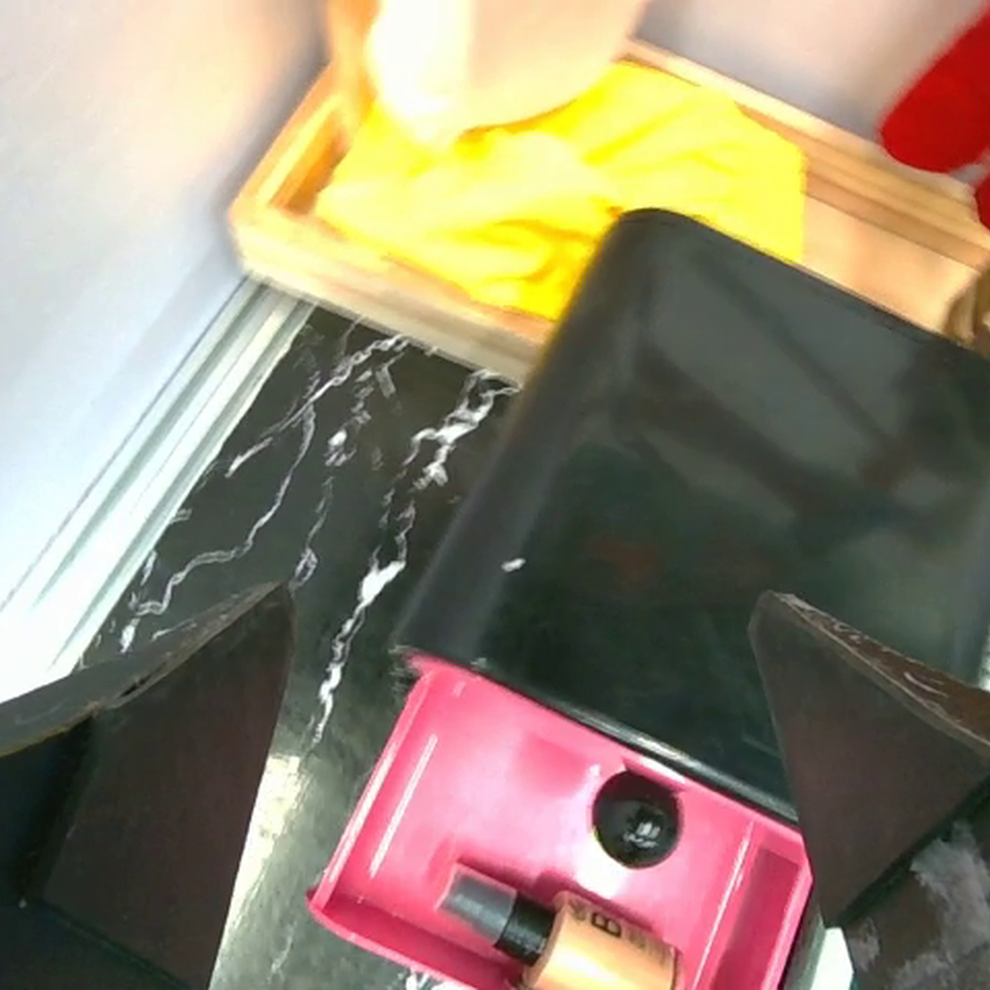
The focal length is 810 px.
**Question:** left or right of the gripper, the beige bottle?
Options: left | right
**Answer:** right

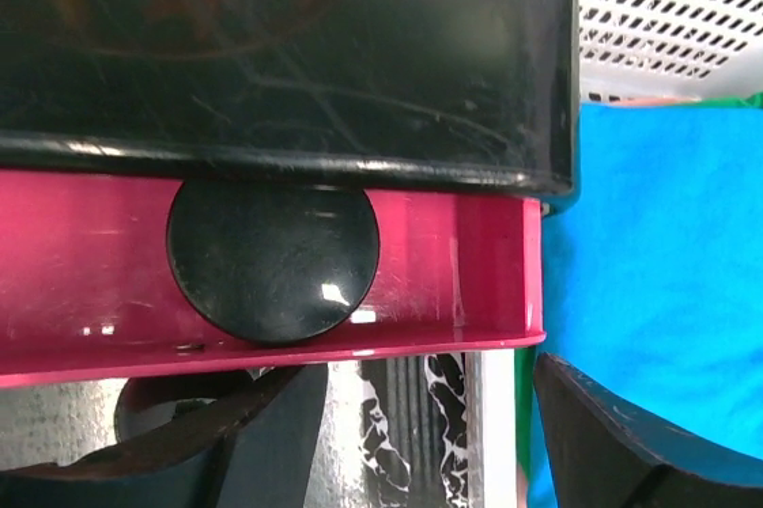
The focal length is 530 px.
**Question:** left or right of the gripper, the dark round knob at <274, 260>?
Options: left | right
**Answer:** left

